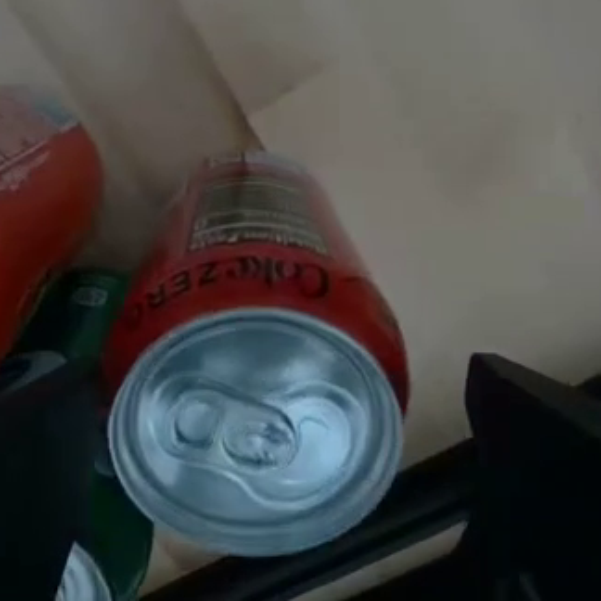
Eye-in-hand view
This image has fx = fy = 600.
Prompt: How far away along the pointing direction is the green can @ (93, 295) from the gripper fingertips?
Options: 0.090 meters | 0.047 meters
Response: 0.090 meters

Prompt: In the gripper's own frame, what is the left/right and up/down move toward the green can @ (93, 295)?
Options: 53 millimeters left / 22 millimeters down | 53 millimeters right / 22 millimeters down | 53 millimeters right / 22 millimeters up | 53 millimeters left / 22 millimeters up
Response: 53 millimeters left / 22 millimeters down

